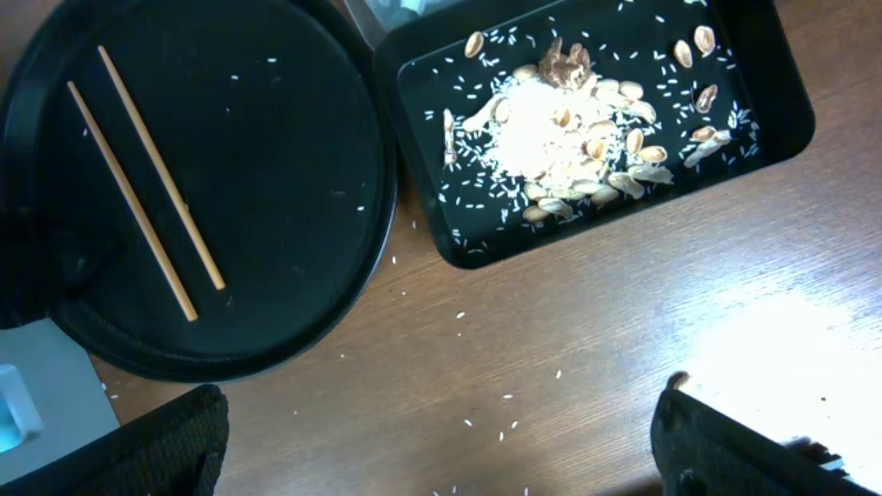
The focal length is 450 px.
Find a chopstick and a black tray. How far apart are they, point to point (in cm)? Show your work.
Chopstick: at (117, 172), depth ≈ 39.9 cm
Black tray: at (761, 83), depth ≈ 32.3 cm
Offset across the image ≈ 52.7 cm
Depth offset = 39.9 − 32.3 = 7.6 cm
Total distance = √(offset across the image² + depth offset²) = √(52.7² + 7.6²) = 53.2 cm
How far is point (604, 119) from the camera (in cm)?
34.5
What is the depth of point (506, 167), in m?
0.358
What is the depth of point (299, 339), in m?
0.376
